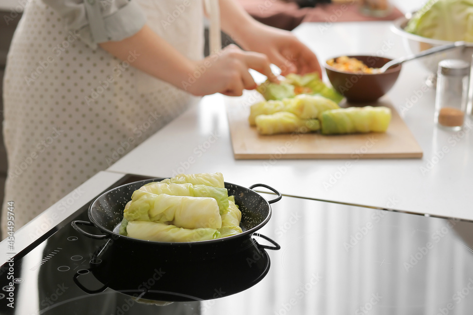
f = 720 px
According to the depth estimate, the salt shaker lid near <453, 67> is 119 centimeters from the camera.
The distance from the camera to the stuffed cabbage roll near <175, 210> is 84 centimeters.
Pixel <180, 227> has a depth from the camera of 85 centimeters.
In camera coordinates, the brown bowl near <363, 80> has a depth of 128 centimeters.
